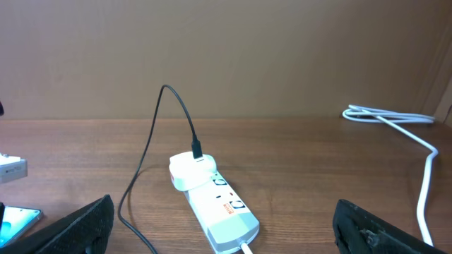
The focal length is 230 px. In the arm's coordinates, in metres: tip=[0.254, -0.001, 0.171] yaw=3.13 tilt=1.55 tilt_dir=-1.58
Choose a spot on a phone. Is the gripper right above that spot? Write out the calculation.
Phone: at (21, 217)
Spot straight below the gripper: below the image
Offset right in the image ≈ -0.289 m
Offset up in the image ≈ 0.160 m
Image right, in the arm's axes = (cos(yaw), sin(yaw)) = (cos(3.13), sin(3.13)) = (-1.000, 0.012)
Image up, in the arm's axes = (-sin(yaw), cos(yaw)) = (-0.012, -1.000)
Move = offset right × image right + offset up × image up = -0.289 × (-1.000, 0.012) + 0.160 × (-0.012, -1.000) = (0.287, -0.163) m
New position = tip + move = (0.254, -0.001) + (0.287, -0.163) = (0.541, -0.164) m
Length of the move = √(0.287² + (-0.163)²) = 0.330 m
Lined up (within 0.02 m)? 0.330 ≥ 0.02, so no
